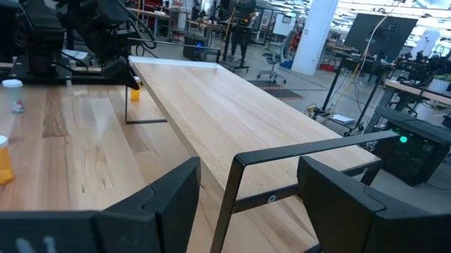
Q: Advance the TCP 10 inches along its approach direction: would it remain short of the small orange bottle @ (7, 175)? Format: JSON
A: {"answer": false}
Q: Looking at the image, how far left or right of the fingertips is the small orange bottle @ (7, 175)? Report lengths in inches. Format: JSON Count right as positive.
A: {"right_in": -12.1}
